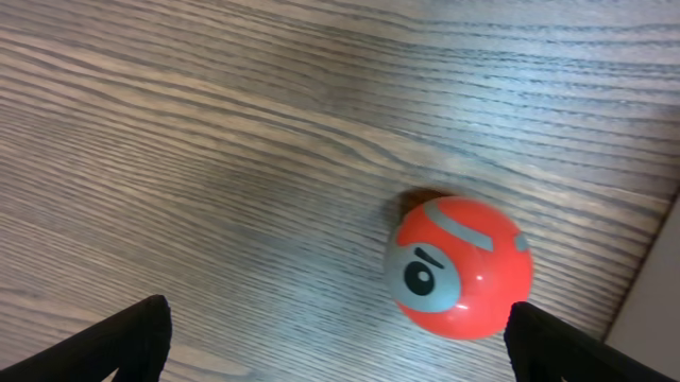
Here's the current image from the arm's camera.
Q: Estimate how far the orange toy sits to the left or right of the gripper tips. (Unit: inches)
A: right: 1.7 in
Q: Compute the distance along the gripper's forward axis from the finger tips to the orange toy. (Unit: inches)
A: 1.0 in
